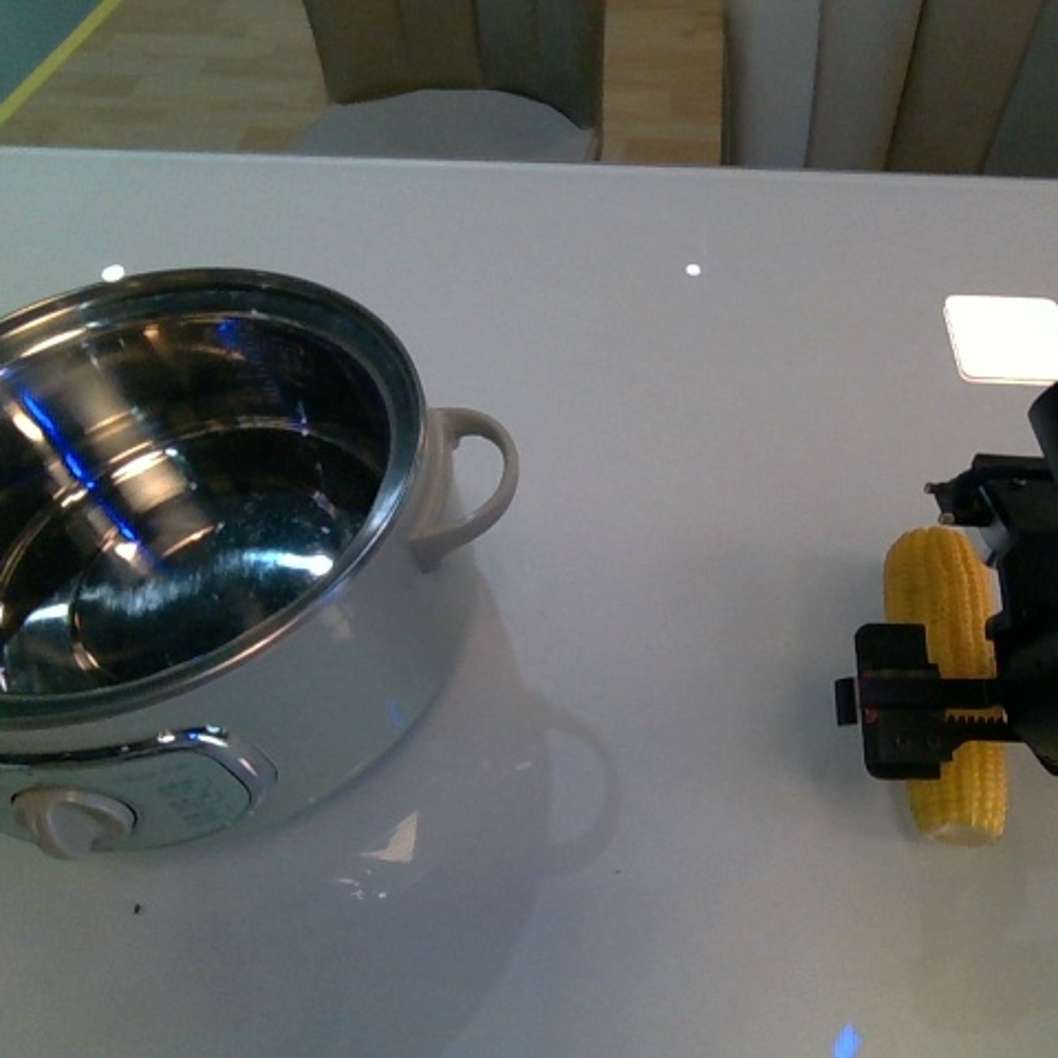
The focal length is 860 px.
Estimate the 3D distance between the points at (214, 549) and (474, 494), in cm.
16.3
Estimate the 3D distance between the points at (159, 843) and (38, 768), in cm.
5.3
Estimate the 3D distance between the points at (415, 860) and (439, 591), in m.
0.22
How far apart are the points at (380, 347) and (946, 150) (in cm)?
97.0
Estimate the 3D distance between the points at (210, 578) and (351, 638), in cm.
10.0
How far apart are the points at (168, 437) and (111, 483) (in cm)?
4.1
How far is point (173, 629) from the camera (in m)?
0.41
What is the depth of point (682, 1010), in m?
0.35
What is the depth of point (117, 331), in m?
0.36
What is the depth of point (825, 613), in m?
0.49
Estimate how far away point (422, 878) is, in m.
0.51
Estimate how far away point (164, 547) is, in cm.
46.8
